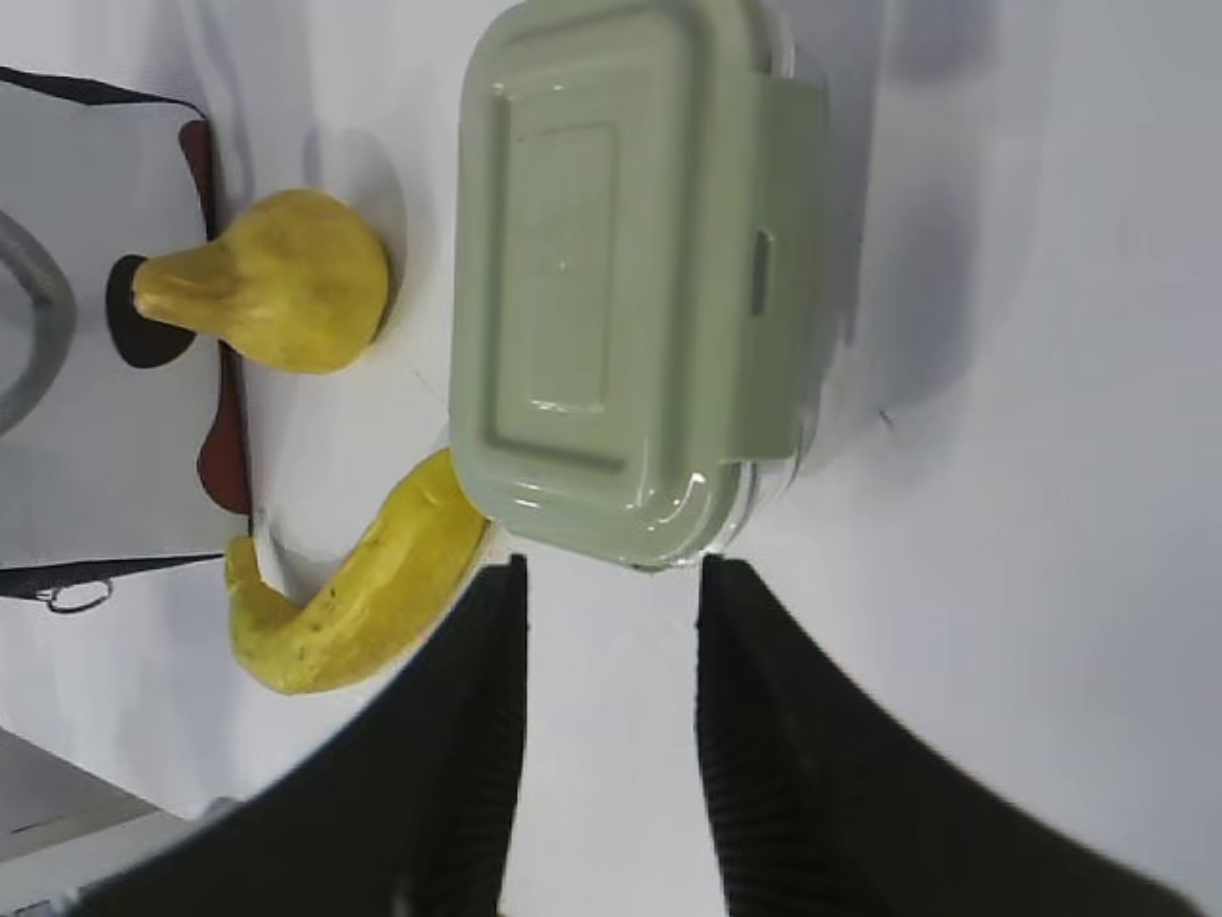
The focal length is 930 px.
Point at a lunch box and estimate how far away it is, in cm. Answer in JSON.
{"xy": [631, 268], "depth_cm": 21.9}
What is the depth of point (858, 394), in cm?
24.8
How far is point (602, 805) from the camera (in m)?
0.320
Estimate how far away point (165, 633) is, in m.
0.558
